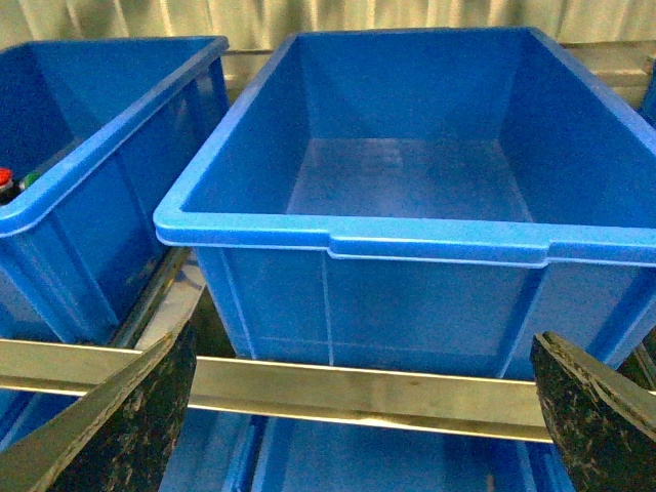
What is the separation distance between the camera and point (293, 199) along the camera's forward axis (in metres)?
0.583

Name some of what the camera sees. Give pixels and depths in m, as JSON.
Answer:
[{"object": "box", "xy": [349, 241], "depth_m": 0.230}]

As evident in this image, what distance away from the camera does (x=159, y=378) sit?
3.17 inches

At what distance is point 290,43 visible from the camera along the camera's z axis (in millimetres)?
579

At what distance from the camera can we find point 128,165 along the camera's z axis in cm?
40.2

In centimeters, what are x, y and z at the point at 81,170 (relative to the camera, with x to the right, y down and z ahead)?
(-19.9, -6.5, 32.8)

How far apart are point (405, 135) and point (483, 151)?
0.422ft

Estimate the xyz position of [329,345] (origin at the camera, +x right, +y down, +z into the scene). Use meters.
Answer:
(0.002, 0.078, 0.332)

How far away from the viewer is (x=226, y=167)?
340 mm

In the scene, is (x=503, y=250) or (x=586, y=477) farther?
(x=503, y=250)

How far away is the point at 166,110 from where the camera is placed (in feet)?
1.582

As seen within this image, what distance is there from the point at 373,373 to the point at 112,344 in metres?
0.247

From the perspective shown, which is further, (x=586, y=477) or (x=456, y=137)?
(x=456, y=137)

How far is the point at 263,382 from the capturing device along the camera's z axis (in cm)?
35.1

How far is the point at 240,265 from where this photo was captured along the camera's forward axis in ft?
0.901

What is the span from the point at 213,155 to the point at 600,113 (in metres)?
0.342

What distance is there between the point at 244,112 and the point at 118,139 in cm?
11.8

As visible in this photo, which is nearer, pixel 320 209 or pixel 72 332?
pixel 72 332
